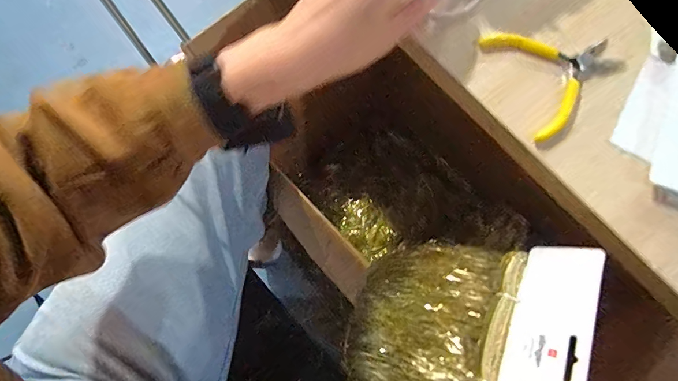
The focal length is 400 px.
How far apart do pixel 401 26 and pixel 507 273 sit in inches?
8.47

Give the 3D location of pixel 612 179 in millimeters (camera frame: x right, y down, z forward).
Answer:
(214, -8, 313)

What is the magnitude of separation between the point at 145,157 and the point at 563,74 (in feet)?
1.11

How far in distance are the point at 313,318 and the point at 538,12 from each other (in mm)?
800

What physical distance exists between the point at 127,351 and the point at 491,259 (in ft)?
1.24

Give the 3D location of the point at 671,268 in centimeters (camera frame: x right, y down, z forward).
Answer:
(24.5, 5.8, 29.4)

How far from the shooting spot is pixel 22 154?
274 millimetres

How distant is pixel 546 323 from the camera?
0.29 m

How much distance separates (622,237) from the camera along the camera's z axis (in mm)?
302

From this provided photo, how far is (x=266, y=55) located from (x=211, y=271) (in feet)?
0.91

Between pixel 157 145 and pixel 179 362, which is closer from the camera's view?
pixel 157 145

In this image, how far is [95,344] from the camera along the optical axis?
415mm

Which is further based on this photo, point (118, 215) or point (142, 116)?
point (118, 215)

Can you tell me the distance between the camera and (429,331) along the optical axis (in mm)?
344

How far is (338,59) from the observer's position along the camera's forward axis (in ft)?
0.96

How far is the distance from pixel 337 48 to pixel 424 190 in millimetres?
590

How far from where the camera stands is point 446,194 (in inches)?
32.72

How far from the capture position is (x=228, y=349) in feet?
1.60

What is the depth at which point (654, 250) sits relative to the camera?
0.30m

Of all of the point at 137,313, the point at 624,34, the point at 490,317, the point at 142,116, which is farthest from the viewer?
the point at 137,313

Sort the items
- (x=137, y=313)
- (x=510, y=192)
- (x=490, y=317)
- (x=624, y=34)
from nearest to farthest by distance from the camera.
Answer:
(x=490, y=317) → (x=624, y=34) → (x=137, y=313) → (x=510, y=192)

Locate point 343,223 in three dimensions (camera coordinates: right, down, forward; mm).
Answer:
(9, 67, 801)

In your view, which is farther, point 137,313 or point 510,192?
point 510,192
